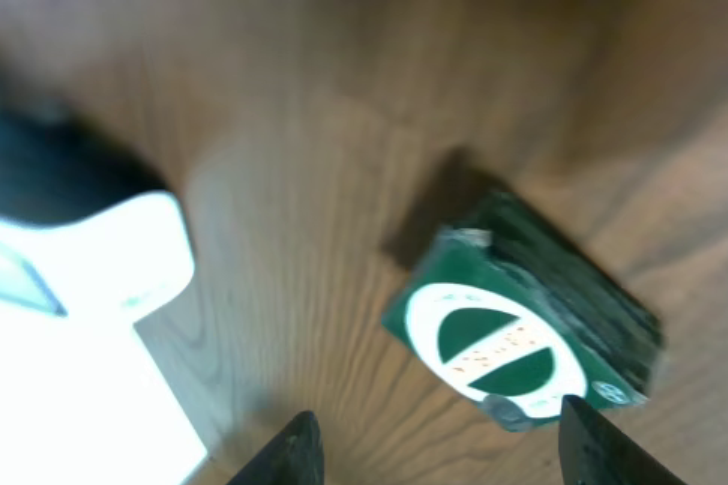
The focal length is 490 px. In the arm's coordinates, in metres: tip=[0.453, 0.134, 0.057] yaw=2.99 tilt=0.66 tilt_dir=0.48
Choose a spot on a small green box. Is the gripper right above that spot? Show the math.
Small green box: pixel (514, 317)
Where the gripper would land: (521, 300)
Error right in the image ≈ -0.001 m
Error up in the image ≈ -0.006 m
Image right, in the arm's axes = (cos(yaw), sin(yaw)) = (cos(2.99), sin(2.99)) = (-0.989, 0.151)
Image up, in the arm's axes = (-sin(yaw), cos(yaw)) = (-0.151, -0.989)
Move = error right × image right + error up × image up = -0.001 × (-0.989, 0.151) + (-0.006) × (-0.151, -0.989) = (0.002, 0.006) m
New position = tip + move = (0.453, 0.134) + (0.002, 0.006) = (0.455, 0.140) m
Length of the move = √(0.002² + 0.006²) = 0.006 m
Lined up (within 0.02 m)? 0.006 < 0.02, so yes
